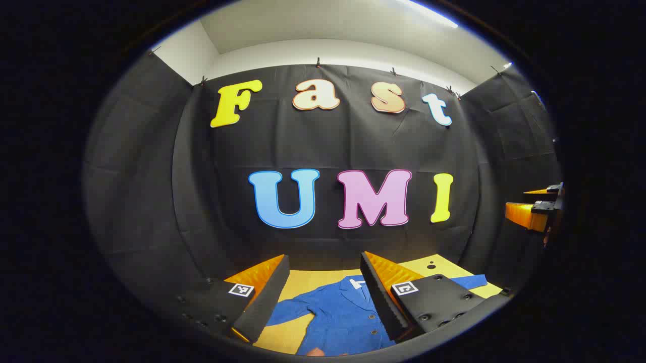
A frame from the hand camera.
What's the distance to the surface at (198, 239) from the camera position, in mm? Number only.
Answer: 617
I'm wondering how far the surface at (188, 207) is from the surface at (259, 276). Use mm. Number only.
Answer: 837
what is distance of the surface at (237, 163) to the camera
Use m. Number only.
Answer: 0.704
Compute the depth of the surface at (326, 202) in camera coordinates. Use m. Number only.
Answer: 0.729
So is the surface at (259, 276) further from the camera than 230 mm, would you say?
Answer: no
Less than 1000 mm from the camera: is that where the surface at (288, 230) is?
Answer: yes
